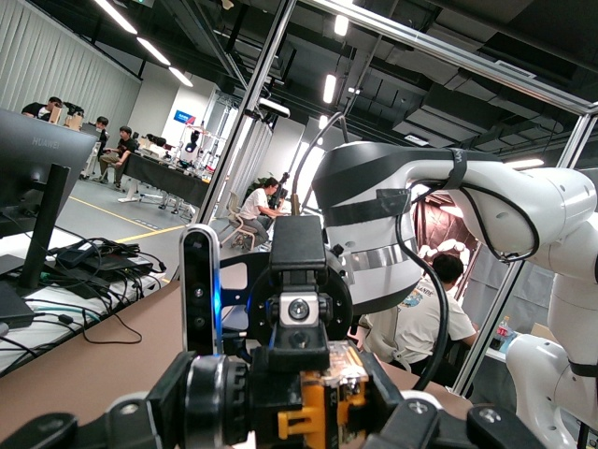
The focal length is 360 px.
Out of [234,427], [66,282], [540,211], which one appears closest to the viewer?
[234,427]

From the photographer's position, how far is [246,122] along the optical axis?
1.309 meters

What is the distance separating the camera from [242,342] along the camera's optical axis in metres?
0.221

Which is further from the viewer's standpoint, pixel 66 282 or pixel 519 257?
pixel 66 282

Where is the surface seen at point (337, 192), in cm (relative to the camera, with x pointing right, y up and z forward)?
(3.8, 3.8, 38.1)

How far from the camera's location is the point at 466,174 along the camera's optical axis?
1.439 ft

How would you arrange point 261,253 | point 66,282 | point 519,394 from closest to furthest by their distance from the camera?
point 261,253
point 519,394
point 66,282

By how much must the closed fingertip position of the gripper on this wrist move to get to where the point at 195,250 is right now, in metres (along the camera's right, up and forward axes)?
(-0.050, 0.050, 0.042)

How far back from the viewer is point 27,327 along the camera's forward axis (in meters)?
0.758

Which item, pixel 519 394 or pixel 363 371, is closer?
pixel 363 371

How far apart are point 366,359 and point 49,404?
2.238 feet

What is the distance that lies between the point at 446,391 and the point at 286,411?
149.7 cm

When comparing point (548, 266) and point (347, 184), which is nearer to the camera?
point (347, 184)

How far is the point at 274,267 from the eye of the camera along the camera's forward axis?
0.545 feet

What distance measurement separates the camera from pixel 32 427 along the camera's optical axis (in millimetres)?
101

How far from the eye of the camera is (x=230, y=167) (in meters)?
1.346

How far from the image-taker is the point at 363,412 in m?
0.124

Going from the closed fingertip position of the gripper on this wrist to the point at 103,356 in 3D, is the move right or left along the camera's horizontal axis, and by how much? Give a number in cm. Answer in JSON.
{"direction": "left", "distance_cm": 41.6}

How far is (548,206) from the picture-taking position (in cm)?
45.3

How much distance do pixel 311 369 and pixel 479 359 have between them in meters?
1.532

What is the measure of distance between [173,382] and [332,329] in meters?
0.104

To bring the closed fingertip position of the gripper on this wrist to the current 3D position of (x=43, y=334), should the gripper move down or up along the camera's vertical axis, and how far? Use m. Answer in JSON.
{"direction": "down", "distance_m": 0.161}

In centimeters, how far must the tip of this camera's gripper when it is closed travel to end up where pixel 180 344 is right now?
87.4

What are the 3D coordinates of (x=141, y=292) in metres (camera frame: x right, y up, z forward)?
(-0.507, -0.201, 1.140)

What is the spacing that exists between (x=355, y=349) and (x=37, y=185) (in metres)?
1.027

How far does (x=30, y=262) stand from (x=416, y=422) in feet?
3.483

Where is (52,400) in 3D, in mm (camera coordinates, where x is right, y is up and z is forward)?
(-423, -292, 610)
